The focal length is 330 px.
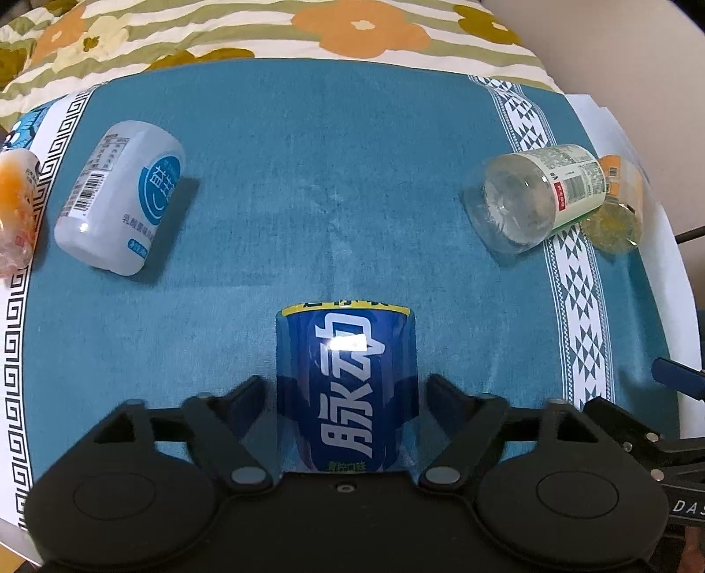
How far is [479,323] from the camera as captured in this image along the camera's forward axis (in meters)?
0.199

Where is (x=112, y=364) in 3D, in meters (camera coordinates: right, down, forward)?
(-0.142, 0.036, 0.158)

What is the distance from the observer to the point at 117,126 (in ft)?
0.426

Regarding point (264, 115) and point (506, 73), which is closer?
point (264, 115)

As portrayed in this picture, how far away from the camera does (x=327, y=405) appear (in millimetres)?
113

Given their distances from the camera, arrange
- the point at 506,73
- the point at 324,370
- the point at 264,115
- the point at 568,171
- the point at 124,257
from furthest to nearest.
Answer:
the point at 506,73
the point at 264,115
the point at 568,171
the point at 124,257
the point at 324,370

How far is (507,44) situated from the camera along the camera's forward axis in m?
0.553

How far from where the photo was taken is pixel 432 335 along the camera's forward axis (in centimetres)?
19.2

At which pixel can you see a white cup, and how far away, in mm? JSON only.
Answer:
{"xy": [121, 199], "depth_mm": 128}

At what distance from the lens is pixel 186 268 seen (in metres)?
0.178

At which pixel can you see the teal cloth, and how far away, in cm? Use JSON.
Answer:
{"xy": [287, 154], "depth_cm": 20.5}

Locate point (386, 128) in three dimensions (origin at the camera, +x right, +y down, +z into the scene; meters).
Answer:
(0.030, -0.134, 0.223)

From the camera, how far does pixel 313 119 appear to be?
0.707ft

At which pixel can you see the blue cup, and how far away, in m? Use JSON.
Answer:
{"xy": [346, 388], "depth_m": 0.114}

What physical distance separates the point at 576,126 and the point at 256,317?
403 mm

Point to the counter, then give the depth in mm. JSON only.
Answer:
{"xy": [309, 199], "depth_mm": 200}

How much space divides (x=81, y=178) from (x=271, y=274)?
126 millimetres

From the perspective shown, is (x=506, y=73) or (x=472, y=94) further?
(x=506, y=73)

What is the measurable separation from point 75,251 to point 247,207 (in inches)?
4.35

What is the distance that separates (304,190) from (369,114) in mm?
90

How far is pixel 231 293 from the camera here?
0.180 metres
